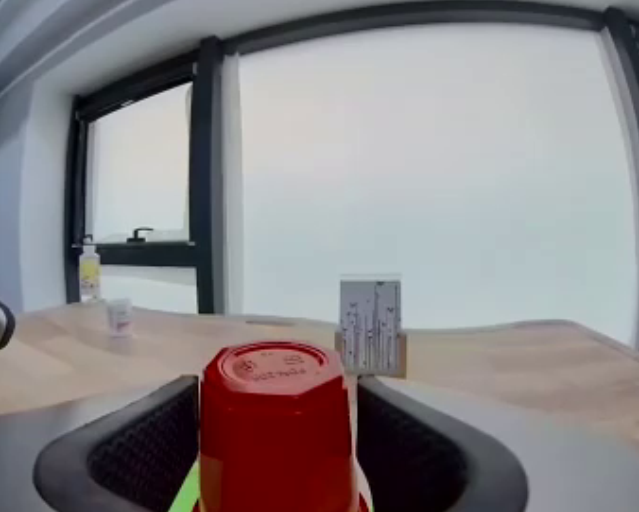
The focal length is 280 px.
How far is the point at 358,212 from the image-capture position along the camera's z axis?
96.6cm

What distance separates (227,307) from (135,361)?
67.4 cm

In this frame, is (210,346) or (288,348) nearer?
(288,348)

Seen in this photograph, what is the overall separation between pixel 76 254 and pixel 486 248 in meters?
1.81

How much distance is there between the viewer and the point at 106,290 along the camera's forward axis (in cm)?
116.4

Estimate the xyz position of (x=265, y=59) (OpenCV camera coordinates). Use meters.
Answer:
(-0.196, -0.786, 0.981)

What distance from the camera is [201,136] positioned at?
0.96m

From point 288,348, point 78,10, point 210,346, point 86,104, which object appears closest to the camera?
point 288,348

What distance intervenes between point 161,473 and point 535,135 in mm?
1204

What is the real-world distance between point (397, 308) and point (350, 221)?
591 mm

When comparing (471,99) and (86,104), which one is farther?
(86,104)

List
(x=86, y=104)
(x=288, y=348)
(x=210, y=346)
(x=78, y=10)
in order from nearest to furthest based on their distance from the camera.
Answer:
(x=288, y=348)
(x=210, y=346)
(x=78, y=10)
(x=86, y=104)

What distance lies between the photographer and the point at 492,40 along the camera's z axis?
83.0cm

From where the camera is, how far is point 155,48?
35.93 inches

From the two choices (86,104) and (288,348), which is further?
(86,104)

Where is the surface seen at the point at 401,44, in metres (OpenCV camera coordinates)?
(0.324, -0.764, 0.892)

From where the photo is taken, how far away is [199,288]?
3.256 feet

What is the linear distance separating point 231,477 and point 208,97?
116.4 centimetres

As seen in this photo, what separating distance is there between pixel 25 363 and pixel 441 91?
131.0cm

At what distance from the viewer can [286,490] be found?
0.270 ft

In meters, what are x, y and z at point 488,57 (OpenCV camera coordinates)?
(0.632, -0.693, 0.840)

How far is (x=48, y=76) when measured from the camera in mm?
852

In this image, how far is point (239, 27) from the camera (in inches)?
35.19
